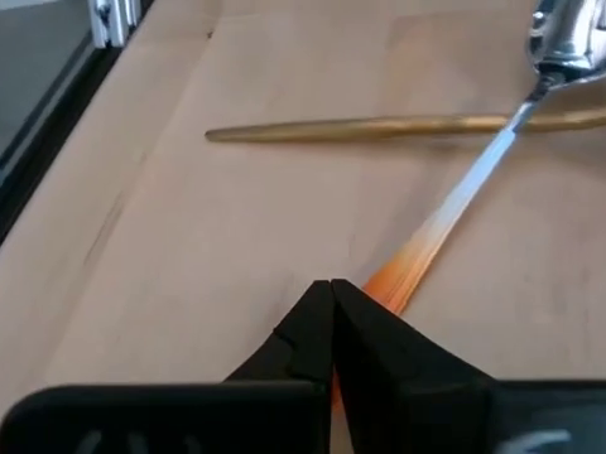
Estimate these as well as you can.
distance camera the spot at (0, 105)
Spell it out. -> Two hundred eleven centimetres
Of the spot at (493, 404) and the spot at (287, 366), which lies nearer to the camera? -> The spot at (493, 404)
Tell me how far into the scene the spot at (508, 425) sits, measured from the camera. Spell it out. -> Four centimetres
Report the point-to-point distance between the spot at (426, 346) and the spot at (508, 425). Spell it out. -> Three centimetres
